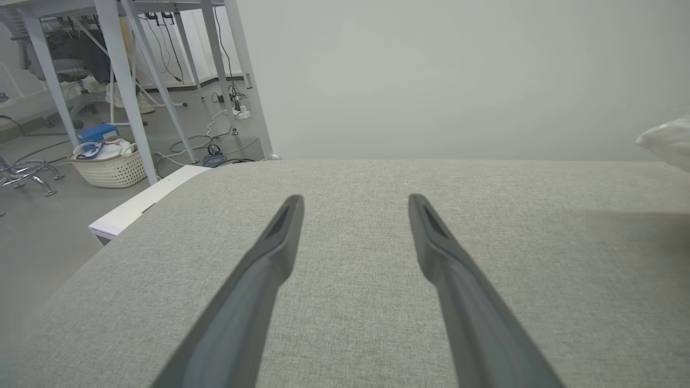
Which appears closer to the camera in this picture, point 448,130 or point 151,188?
point 448,130

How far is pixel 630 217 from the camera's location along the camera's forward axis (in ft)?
0.83

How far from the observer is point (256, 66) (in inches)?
23.65

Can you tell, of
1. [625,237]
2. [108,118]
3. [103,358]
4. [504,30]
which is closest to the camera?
[103,358]

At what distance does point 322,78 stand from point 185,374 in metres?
0.61

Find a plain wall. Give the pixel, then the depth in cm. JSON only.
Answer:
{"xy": [458, 75], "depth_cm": 54.0}

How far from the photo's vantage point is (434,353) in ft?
0.57

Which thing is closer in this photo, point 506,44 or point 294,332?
point 294,332

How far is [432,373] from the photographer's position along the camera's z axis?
0.537 ft

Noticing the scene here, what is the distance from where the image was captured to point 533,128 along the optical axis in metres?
0.57

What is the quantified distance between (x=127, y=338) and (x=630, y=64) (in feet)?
2.80

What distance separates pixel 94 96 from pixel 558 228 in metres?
3.06

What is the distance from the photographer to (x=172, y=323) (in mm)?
208

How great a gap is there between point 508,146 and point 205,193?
25.10 inches

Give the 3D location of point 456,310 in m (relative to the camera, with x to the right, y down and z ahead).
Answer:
(0.029, 0.032, 0.066)

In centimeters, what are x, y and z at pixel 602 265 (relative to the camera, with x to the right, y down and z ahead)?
(21.6, 6.7, 21.0)

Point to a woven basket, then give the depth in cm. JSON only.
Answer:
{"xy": [107, 164], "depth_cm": 108.9}

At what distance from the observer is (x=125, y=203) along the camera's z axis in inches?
28.60

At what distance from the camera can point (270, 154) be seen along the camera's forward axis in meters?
0.74
